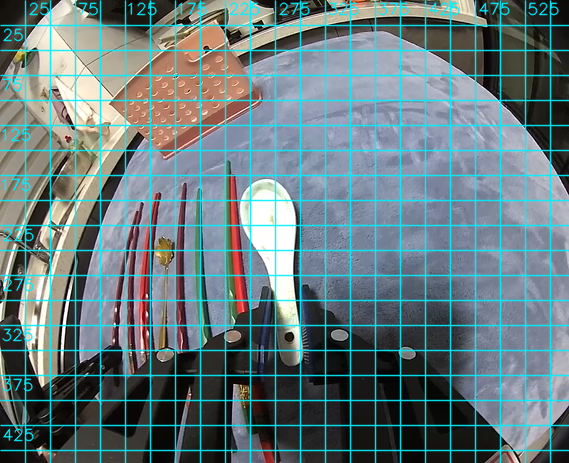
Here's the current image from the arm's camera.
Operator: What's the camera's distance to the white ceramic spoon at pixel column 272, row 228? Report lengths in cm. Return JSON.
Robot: {"answer_cm": 14.8}
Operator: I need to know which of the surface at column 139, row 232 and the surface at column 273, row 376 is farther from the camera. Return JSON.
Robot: {"answer": "surface at column 139, row 232"}
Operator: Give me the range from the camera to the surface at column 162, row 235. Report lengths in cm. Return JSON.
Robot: {"answer_cm": 21.8}
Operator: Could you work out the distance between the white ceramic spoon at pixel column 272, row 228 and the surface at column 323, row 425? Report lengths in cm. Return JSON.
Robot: {"answer_cm": 12.8}
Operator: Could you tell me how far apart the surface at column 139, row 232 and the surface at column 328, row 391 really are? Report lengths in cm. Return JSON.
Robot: {"answer_cm": 27.8}
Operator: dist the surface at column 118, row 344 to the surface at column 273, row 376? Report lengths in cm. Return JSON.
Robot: {"answer_cm": 20.3}
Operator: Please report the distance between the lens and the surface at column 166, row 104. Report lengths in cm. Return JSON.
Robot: {"answer_cm": 22.7}
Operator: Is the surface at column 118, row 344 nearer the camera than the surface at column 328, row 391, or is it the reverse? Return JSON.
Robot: {"answer": "surface at column 328, row 391"}
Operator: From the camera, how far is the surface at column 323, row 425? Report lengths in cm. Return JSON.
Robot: {"answer_cm": 8.8}
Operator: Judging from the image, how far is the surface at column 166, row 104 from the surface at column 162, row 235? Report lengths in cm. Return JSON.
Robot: {"answer_cm": 18.2}
